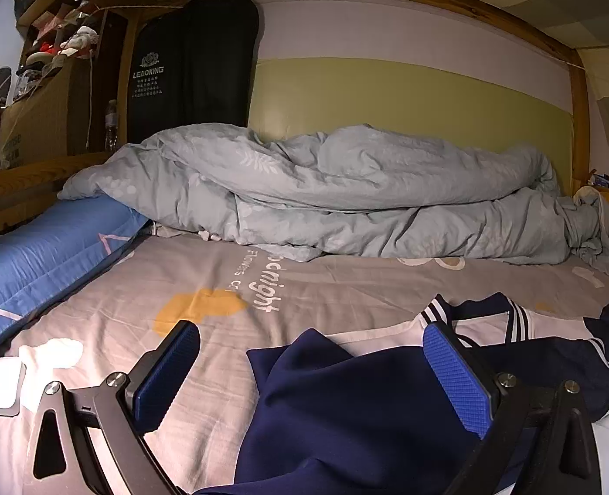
Q: Give me the range from the camera to the surface at (355, 75).
A: ~76.1 centimetres
Q: Could you check if the surface at (328, 15) is closer to the camera than 40 centimetres? True or false?
A: False
Q: what is distance of the surface at (227, 113) to the camera
A: ~79.2 centimetres
Q: For the log: distance between the surface at (355, 75) and the surface at (291, 17)?
A: ~33.1 centimetres
Q: From where this photo was taken, how far away is the surface at (286, 14)?
A: ~69.1 centimetres
